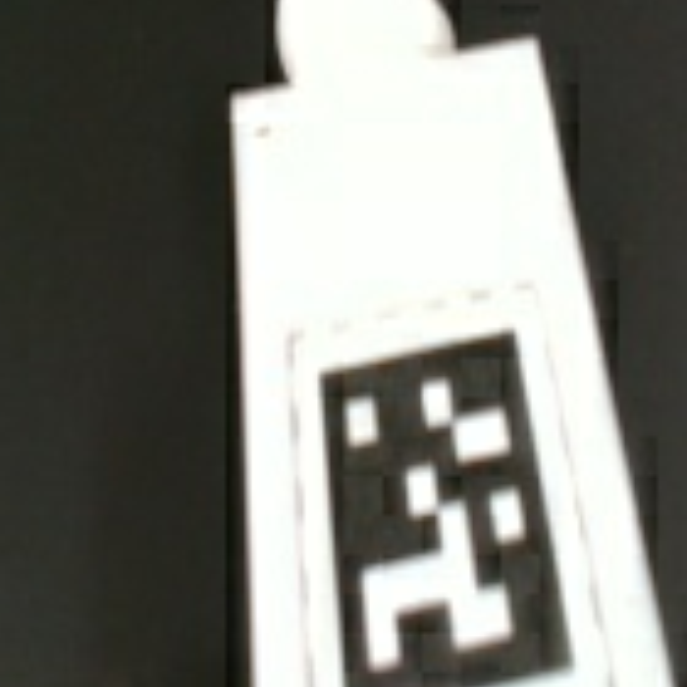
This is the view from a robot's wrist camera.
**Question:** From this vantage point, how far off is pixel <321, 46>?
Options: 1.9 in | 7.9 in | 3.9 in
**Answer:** 3.9 in

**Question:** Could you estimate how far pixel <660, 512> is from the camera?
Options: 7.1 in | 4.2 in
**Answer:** 4.2 in

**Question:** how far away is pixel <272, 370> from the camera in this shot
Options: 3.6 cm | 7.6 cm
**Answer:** 7.6 cm

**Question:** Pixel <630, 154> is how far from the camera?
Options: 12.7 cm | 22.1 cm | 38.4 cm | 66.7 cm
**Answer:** 12.7 cm

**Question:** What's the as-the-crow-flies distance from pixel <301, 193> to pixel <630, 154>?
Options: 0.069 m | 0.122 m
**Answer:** 0.069 m

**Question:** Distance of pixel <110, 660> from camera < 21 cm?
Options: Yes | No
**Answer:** Yes

